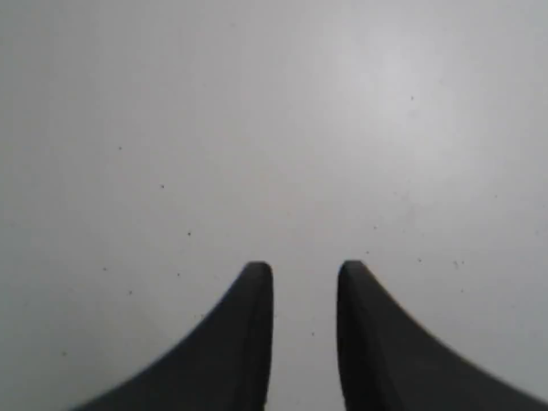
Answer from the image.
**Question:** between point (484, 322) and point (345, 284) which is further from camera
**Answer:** point (484, 322)

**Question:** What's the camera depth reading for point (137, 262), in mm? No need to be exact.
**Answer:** 214

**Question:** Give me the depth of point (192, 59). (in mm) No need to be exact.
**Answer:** 213

